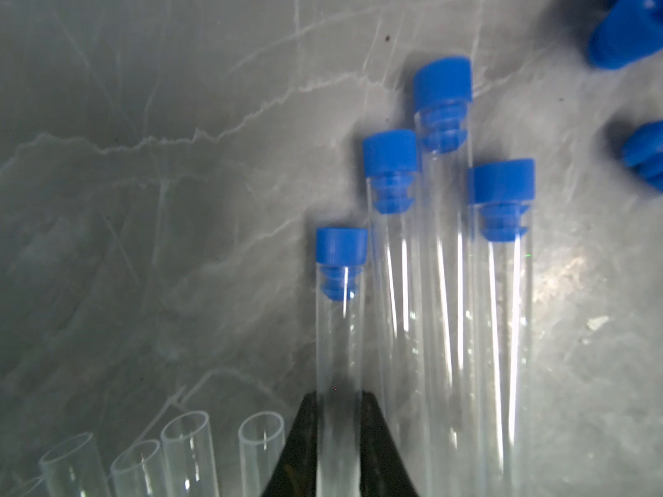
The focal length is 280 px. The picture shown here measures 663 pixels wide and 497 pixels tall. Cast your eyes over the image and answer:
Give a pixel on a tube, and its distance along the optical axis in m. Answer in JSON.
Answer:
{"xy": [339, 344], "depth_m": 0.097}

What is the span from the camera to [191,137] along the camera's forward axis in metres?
0.100

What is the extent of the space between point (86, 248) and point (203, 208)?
5.1 cm

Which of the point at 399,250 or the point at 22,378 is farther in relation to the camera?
the point at 22,378

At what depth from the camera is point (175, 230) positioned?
0.104 m

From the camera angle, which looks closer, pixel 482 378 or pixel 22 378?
pixel 482 378

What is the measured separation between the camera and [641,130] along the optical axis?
68mm

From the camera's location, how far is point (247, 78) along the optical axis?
94 mm

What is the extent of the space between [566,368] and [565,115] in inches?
2.86

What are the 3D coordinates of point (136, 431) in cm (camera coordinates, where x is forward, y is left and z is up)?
(11.6, 7.7, -6.9)

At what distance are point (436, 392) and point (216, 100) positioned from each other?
11.9cm

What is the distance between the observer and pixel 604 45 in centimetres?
6.6

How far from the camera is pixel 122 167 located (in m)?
0.106

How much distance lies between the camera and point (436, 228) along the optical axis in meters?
0.087

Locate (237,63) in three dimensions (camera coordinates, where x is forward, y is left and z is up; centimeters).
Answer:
(9.4, 3.1, 5.7)

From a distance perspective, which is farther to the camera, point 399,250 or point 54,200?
point 54,200

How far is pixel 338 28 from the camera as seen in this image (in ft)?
0.284

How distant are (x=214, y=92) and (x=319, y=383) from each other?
0.101 meters
